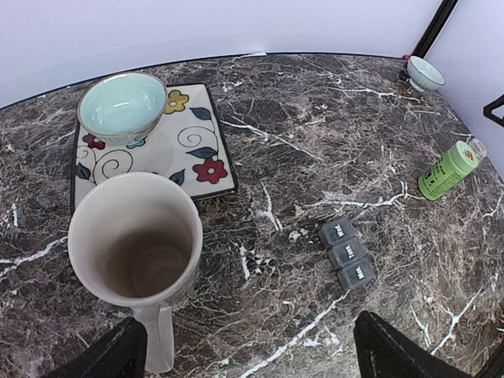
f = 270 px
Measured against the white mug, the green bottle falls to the right in the image.
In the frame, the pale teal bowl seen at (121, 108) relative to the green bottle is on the left.
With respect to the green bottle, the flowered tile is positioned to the left in the frame.
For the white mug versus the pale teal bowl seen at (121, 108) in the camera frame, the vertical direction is down.
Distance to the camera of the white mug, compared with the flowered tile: closer.
